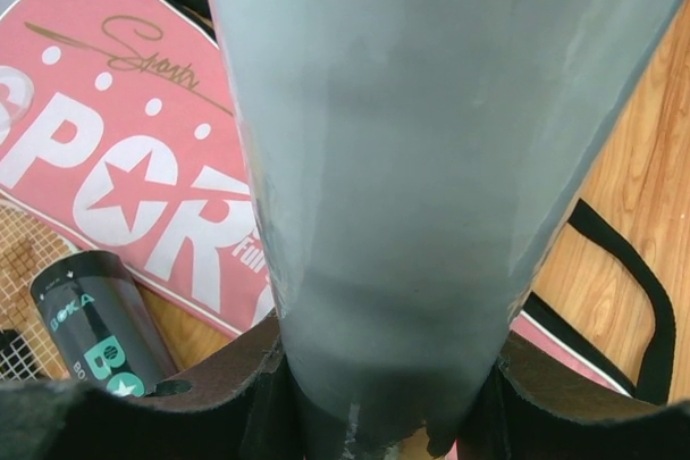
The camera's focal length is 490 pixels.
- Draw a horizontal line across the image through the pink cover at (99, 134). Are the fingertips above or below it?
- below
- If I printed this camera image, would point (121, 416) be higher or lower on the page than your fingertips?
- lower
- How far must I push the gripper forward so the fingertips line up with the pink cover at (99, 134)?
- 0.278 meters
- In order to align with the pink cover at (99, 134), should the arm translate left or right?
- left
